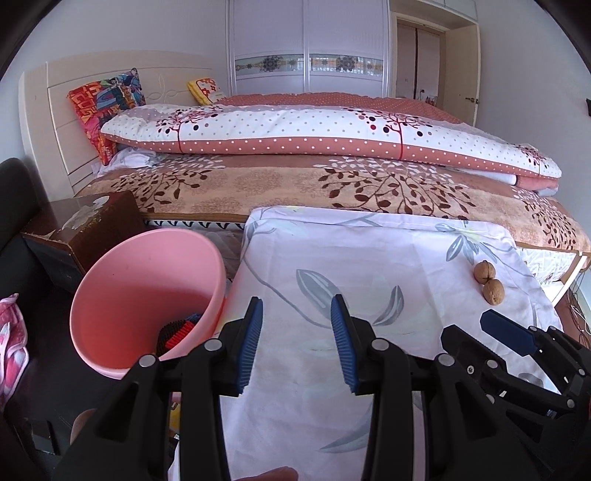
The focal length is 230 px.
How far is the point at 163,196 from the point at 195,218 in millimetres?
127

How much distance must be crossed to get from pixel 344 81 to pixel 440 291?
251.9cm

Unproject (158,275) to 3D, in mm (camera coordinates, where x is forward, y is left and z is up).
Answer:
(321, 225, -51)

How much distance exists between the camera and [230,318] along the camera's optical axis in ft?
0.72

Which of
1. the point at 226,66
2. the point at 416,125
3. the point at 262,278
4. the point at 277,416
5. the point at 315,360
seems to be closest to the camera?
the point at 277,416

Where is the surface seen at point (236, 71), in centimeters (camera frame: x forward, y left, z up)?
(199.8, 68.3, 197.8)

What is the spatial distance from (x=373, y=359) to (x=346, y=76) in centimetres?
265.4

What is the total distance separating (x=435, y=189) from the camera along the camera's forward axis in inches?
17.21

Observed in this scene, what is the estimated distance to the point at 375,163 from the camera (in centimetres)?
53.3

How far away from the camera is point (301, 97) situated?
51.80 inches

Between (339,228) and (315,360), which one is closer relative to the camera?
(315,360)

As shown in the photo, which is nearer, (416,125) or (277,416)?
(277,416)

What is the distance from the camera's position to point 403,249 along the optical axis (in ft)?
1.00

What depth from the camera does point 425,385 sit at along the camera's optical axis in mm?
62

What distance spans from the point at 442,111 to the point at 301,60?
62.97 inches

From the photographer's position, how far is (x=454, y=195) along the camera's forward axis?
42.0 centimetres

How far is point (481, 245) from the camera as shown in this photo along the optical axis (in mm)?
297

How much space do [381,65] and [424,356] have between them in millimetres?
2687

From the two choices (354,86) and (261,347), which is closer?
(261,347)

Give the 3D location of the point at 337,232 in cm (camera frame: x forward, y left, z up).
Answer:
(33.5, -6.2, 1.8)

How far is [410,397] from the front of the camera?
0.05 metres

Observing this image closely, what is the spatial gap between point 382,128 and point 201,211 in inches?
18.74

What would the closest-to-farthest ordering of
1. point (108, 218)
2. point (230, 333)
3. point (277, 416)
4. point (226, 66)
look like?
point (230, 333), point (277, 416), point (108, 218), point (226, 66)
